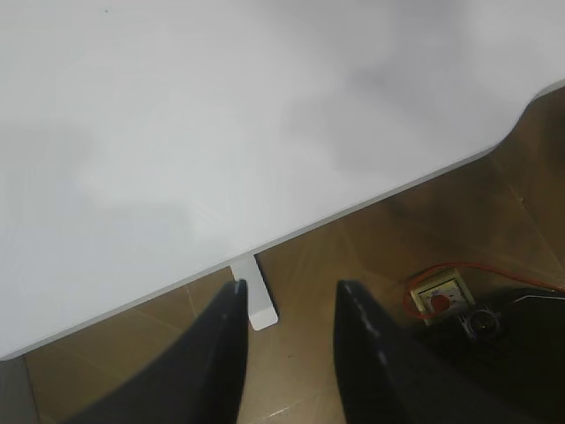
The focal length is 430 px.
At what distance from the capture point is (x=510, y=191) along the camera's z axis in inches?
39.30

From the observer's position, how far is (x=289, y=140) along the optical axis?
12.86 inches

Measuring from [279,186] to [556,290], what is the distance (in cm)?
86.8

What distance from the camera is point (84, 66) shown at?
367 mm

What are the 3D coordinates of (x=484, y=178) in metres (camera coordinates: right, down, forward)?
(0.470, -0.042, 1.017)

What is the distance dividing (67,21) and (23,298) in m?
0.236

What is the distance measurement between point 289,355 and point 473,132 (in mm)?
772

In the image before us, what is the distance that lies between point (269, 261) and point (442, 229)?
40.5 centimetres

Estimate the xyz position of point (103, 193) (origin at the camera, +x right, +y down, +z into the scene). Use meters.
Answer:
(-0.136, -0.003, 0.332)

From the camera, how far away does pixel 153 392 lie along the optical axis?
68mm

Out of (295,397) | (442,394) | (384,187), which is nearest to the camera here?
(442,394)

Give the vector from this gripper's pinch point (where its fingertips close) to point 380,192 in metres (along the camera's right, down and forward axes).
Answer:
(0.067, -0.039, 0.188)

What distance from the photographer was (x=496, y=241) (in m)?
0.972

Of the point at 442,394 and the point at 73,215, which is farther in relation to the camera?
the point at 73,215

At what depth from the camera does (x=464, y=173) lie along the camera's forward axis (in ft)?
3.377

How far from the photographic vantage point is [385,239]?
3.308 feet

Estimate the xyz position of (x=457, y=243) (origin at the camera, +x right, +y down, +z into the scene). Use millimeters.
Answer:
(395, 104, 983)

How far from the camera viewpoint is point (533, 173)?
1.002m

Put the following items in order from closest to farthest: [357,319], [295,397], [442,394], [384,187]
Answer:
[442,394], [357,319], [384,187], [295,397]

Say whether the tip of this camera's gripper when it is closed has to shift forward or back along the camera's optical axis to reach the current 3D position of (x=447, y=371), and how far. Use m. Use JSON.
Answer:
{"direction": "back", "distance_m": 0.044}

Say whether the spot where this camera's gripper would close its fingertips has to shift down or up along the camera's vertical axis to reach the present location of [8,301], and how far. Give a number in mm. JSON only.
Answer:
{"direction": "down", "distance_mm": 40}

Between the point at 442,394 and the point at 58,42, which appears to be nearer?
the point at 442,394

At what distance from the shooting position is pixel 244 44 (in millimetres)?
355

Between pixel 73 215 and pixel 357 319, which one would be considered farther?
pixel 73 215

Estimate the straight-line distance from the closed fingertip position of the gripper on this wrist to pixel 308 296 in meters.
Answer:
0.893

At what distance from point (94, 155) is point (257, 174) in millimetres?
131

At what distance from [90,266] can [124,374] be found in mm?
809
